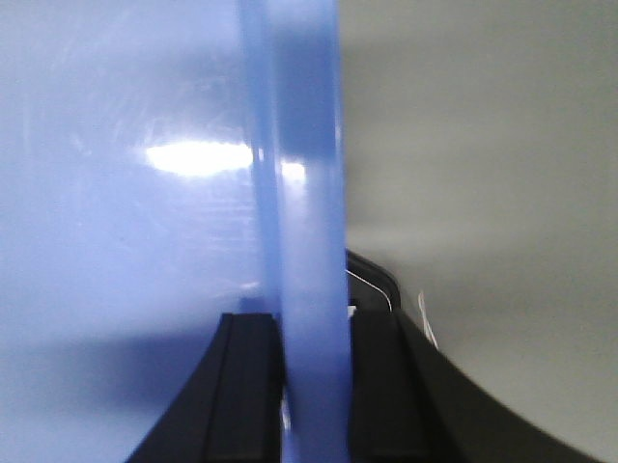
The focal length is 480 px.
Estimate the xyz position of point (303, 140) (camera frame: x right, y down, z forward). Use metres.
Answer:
(-0.001, -0.015, 0.094)

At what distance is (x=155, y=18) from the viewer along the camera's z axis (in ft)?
0.442

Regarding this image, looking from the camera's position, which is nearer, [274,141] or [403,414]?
[403,414]

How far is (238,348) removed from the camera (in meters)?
0.092

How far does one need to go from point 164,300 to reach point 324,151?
0.231 ft

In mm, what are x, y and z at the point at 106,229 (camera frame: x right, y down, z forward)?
(-56, 4, 129)

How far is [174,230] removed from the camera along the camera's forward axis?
13.0 centimetres

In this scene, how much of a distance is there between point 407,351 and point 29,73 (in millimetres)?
126

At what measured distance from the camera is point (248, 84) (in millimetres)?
139

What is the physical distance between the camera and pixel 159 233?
0.424 ft

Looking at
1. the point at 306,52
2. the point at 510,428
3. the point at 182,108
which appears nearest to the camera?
the point at 510,428

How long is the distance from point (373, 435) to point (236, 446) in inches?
0.85

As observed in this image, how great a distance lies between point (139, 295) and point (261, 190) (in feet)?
0.152

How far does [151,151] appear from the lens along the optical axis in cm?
12.6

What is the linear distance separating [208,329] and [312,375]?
0.053 m

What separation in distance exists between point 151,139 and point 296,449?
0.279 ft

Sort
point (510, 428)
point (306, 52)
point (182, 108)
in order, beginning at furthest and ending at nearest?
point (182, 108) > point (306, 52) > point (510, 428)

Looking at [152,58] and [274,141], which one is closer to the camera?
[274,141]

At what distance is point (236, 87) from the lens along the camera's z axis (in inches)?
5.35

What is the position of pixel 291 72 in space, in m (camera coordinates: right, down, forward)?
(-0.003, -0.028, 0.093)

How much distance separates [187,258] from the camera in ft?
0.430

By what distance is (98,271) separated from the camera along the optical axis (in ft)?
0.435

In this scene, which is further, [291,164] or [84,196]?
[84,196]
